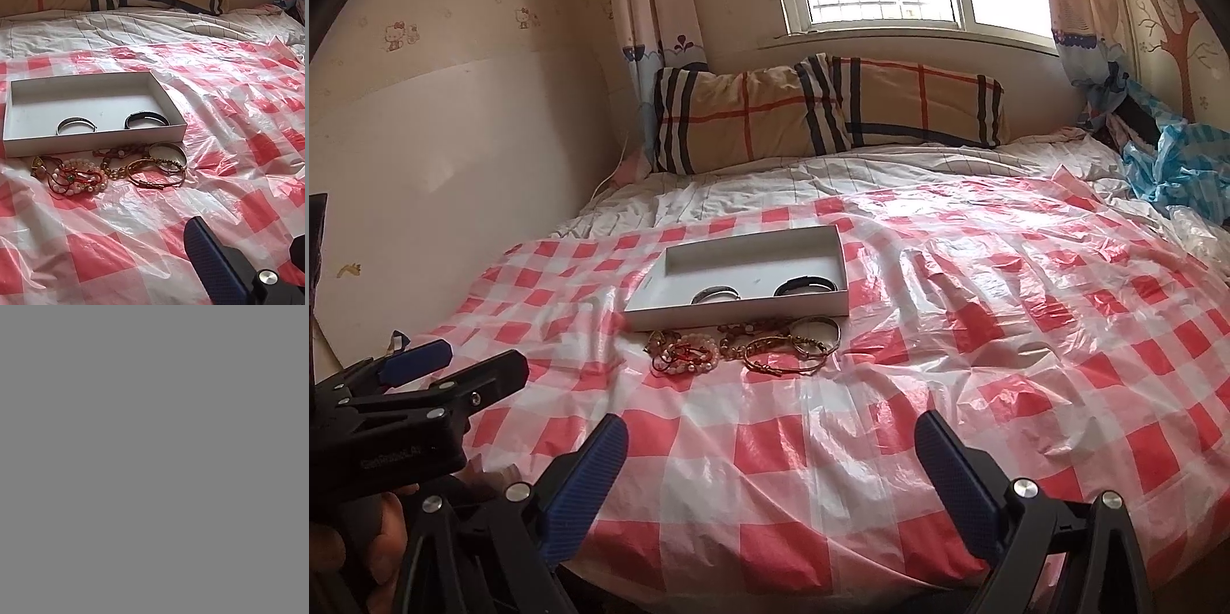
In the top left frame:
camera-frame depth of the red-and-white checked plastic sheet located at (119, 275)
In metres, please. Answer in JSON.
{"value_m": 0.234}

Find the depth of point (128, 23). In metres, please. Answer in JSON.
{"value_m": 0.884}

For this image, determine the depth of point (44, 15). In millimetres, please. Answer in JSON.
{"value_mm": 864}

